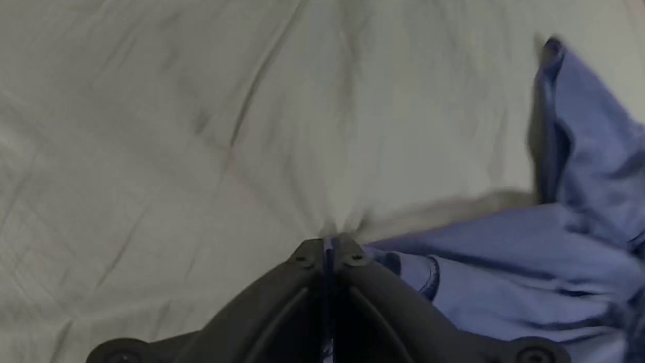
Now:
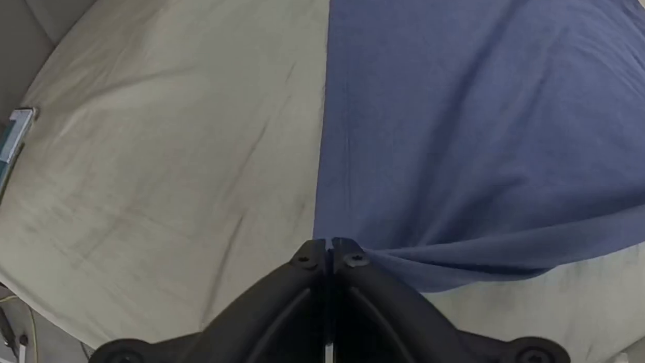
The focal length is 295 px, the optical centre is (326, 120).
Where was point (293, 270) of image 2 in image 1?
on the gripper
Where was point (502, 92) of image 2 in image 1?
hidden
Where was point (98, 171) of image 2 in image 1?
out of view
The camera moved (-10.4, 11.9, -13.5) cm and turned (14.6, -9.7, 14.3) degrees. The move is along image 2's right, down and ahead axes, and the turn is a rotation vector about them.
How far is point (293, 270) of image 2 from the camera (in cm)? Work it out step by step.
In image 1: it moves with the camera, so can't triangulate
Estimated depth ≈ 8.3 cm
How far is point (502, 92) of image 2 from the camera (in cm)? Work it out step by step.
In image 1: hidden, so can't triangulate
Estimated depth ≈ 22.8 cm
